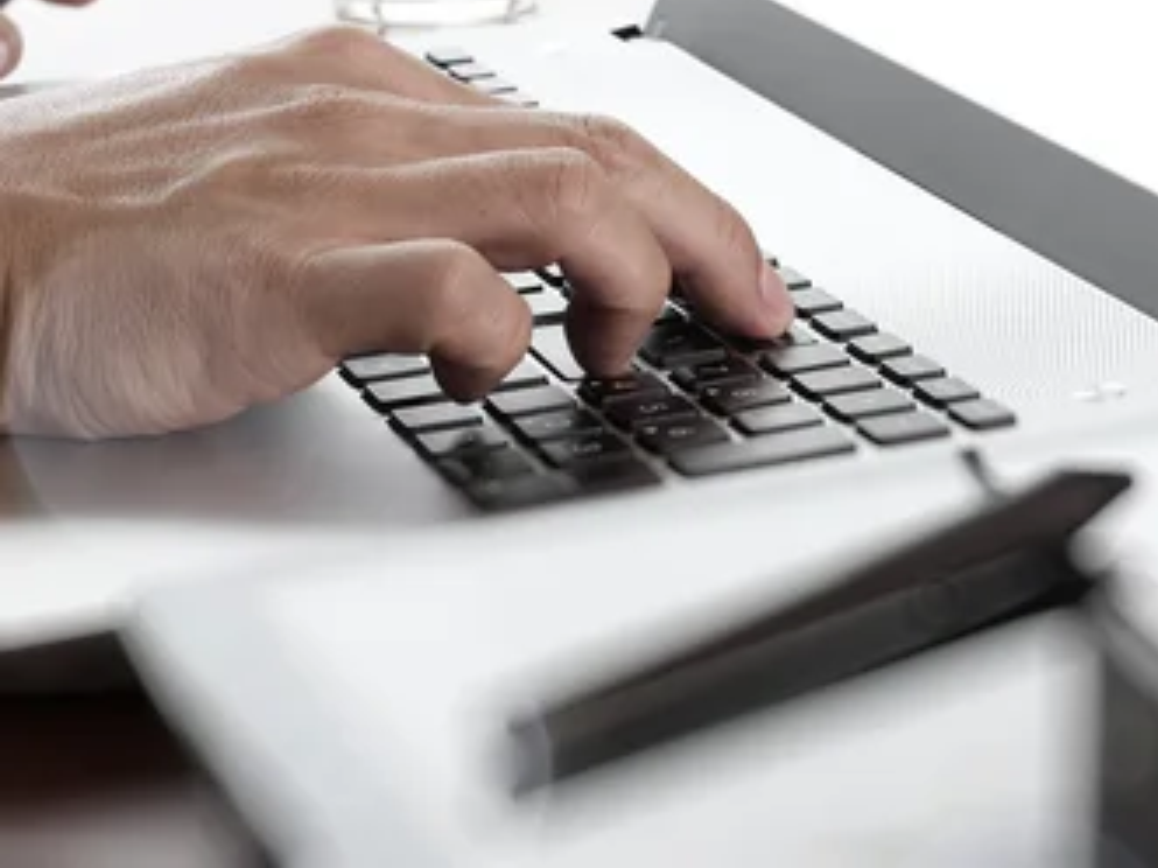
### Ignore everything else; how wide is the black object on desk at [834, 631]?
Close to 1.3 centimetres.

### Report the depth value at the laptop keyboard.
About 87.9 centimetres.

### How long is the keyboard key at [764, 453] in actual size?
That's around 3.5 centimetres.

